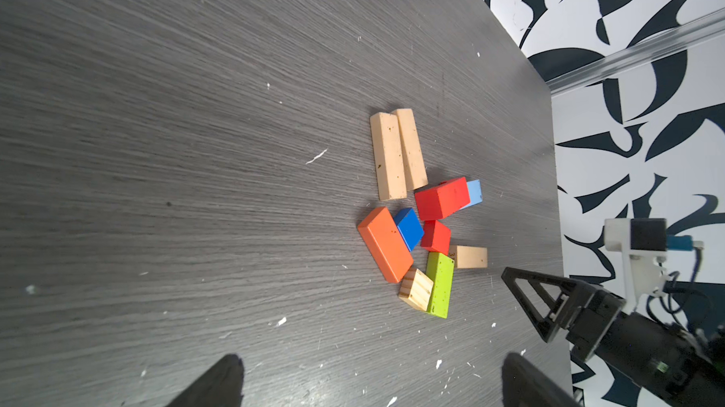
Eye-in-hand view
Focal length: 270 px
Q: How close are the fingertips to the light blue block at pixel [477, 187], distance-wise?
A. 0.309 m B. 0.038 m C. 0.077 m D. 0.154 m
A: A
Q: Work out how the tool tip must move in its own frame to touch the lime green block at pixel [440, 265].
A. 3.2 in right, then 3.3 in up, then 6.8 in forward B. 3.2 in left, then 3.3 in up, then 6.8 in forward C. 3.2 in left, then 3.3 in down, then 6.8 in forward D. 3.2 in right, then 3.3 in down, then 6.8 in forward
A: D
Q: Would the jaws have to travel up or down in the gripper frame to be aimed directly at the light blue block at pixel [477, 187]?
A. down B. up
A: A
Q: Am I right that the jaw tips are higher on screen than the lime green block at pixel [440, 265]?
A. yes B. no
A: B
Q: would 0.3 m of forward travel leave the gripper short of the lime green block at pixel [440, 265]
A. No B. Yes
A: A
